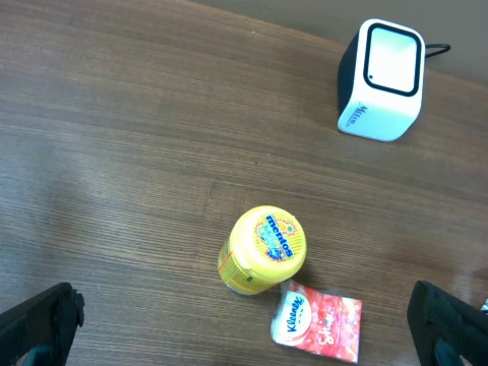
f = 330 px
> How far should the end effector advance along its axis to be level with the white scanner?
34.2 centimetres.
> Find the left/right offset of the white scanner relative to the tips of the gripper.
16.3 centimetres right.
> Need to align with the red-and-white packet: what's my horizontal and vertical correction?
6.3 centimetres right, 15.6 centimetres down.
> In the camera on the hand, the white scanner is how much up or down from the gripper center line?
3.3 centimetres up.
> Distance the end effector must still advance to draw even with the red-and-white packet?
13.0 centimetres.
